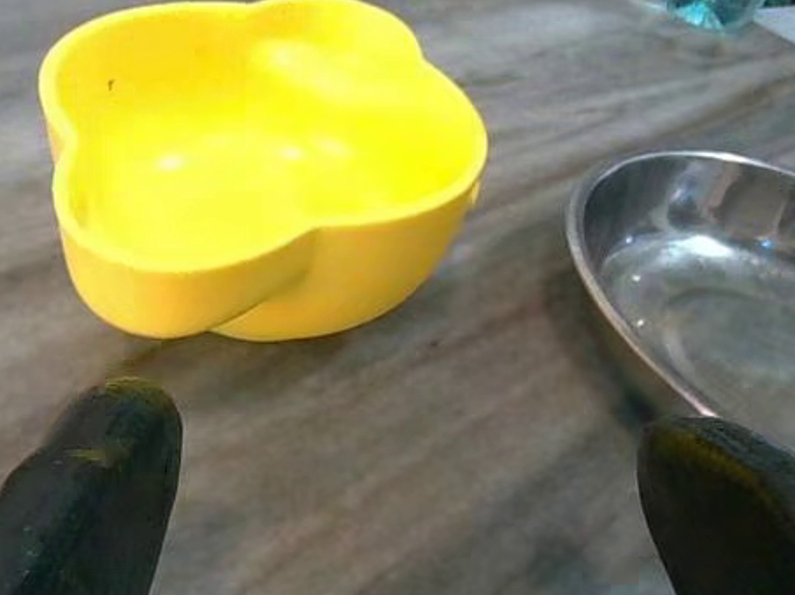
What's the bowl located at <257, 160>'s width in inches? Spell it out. Four inches
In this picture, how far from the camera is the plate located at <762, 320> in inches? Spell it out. Nine inches
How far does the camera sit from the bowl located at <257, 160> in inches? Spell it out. Eight inches
